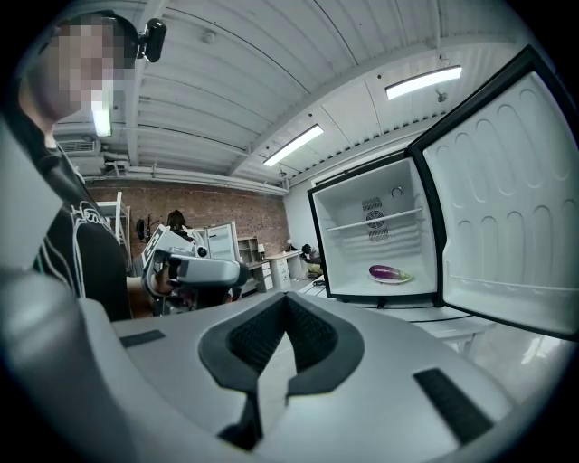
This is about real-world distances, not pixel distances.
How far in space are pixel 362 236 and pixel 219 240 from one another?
1.89 metres

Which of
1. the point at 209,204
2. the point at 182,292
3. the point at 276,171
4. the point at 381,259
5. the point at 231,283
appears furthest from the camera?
the point at 276,171

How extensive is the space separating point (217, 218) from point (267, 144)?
180.2 cm

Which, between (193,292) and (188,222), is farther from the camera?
(188,222)

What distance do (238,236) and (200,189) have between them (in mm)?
1329

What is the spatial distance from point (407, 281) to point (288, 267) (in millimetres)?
3304

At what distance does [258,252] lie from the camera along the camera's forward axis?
323.5cm

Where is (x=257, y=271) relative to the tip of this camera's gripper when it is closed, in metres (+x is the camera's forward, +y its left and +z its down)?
(2.866, 0.713, 0.907)

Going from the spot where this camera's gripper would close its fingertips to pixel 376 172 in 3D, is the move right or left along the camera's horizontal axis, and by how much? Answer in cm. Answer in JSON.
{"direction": "right", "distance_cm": 30.2}

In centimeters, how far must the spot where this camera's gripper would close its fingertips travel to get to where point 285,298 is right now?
1.1

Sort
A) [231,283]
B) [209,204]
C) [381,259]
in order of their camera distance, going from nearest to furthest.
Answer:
[231,283] → [381,259] → [209,204]

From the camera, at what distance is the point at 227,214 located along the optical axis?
9.636 feet

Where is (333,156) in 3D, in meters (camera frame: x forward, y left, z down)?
(3.150, -1.119, -1.841)

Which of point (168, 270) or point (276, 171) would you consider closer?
point (168, 270)

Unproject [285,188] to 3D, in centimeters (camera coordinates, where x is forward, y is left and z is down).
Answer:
(404.7, 11.6, -123.8)

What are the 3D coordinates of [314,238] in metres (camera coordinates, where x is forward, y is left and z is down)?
(3.742, -0.695, 0.249)

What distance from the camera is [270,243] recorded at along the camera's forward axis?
3740mm

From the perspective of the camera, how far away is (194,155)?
2052 mm

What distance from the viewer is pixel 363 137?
2.46 meters

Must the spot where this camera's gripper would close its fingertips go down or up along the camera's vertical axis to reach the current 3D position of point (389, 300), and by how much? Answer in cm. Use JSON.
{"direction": "down", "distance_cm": 19.4}

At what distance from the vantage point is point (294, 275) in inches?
139.77

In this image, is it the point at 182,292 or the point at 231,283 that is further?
the point at 182,292

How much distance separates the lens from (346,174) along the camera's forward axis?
462 millimetres

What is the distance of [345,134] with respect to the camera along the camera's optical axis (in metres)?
2.33

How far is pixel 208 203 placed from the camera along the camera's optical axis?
2.63 metres

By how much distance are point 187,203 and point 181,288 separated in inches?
114.28

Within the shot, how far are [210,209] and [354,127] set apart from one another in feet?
10.95
